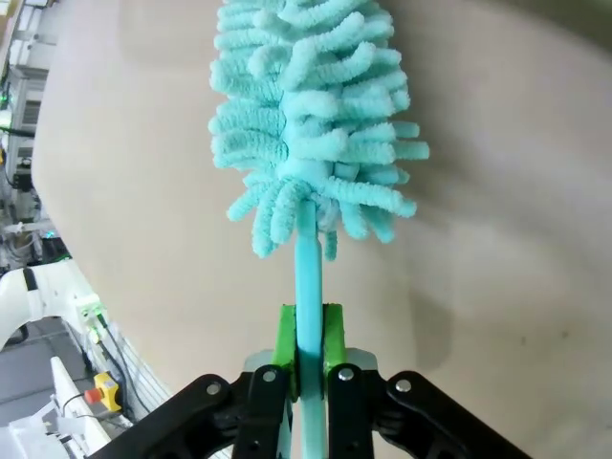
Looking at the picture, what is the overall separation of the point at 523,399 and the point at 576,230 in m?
0.106

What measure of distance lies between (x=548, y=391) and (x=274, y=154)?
0.668ft

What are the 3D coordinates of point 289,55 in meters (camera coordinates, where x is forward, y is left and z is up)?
(0.105, 0.006, 0.061)

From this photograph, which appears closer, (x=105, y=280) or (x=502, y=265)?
(x=502, y=265)

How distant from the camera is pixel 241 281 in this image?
0.272 meters

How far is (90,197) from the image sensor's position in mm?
414

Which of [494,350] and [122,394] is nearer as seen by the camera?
[494,350]

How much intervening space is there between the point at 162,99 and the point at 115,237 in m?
0.181

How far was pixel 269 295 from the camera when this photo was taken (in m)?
0.259

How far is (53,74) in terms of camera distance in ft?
1.716

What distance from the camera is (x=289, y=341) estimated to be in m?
0.119

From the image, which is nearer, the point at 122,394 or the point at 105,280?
the point at 105,280

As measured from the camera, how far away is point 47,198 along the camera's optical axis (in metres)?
0.538

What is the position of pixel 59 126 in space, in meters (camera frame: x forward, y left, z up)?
(0.485, 0.443, 0.198)

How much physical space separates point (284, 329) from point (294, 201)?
4.9 centimetres

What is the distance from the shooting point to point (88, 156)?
0.414 m

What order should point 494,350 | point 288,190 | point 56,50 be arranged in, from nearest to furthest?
point 288,190
point 494,350
point 56,50

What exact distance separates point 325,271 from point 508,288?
118 mm

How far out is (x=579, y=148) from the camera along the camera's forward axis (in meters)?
0.140

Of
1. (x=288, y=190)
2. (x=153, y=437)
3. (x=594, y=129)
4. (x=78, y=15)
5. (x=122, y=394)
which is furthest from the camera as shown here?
(x=122, y=394)

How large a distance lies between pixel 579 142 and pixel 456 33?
0.095m

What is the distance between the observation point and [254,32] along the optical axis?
0.362 feet

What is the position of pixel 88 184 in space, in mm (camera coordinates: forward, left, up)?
(416, 308, 75)
